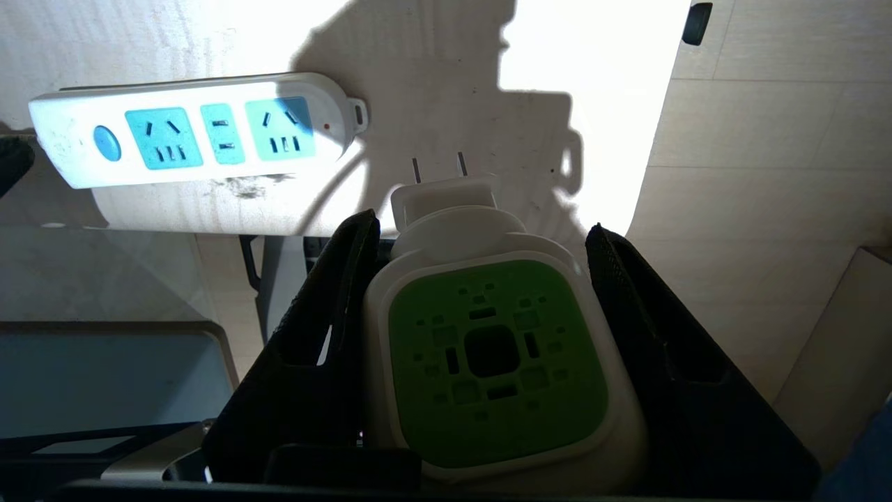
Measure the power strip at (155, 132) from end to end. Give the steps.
True size ≈ 18.9 cm
Edges: (39, 141), (367, 118)
Size in pixels = √((367 - 39)² + (141 - 118)²) = 329 px
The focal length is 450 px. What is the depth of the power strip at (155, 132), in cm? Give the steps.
Depth = focal length × true size / size in pixels = 450 × 18.9 / 329 = 25.9 cm
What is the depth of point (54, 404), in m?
1.05
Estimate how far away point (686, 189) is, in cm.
109.7
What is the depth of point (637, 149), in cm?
28.7
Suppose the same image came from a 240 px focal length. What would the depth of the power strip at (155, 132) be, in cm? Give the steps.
Depth = focal length × true size / size in pixels = 240 × 18.9 / 329 = 13.8 cm
